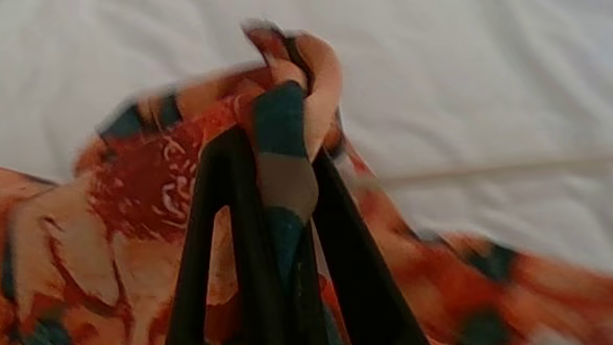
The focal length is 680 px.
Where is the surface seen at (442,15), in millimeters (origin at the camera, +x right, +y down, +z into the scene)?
(92, -110, 491)

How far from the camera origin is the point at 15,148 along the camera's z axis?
1.282 feet

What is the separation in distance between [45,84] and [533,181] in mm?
317

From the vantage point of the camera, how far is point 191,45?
1.454ft

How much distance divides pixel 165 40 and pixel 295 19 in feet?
0.297

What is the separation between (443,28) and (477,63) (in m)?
0.033

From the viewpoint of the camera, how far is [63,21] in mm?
428

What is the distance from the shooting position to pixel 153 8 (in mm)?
447

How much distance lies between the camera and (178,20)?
44.7 centimetres

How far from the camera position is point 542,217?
44.8 cm

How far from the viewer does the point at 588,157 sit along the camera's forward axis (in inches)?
18.53

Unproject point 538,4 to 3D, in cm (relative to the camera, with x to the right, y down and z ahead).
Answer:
(16.2, -12.0, 51.2)

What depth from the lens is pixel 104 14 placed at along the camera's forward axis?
0.438 meters

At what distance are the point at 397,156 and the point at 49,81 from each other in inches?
8.94

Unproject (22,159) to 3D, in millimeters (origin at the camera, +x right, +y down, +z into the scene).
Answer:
(-173, -8, 389)

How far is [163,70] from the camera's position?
432 mm
